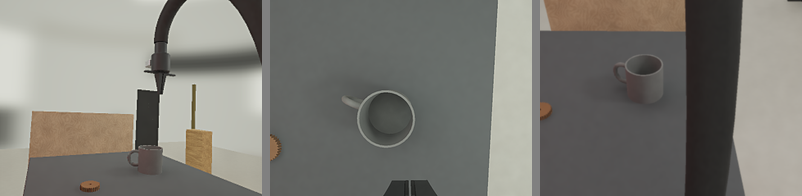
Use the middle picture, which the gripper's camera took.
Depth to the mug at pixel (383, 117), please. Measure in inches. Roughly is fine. around 14 inches
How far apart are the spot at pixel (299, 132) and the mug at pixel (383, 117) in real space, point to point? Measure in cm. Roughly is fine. around 16 centimeters
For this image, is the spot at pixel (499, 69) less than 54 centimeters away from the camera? no
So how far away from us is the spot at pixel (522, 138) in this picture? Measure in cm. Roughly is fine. around 114 centimeters
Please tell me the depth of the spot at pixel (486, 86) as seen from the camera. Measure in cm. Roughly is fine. around 36 centimeters
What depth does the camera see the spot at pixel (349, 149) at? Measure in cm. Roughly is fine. around 37 centimeters
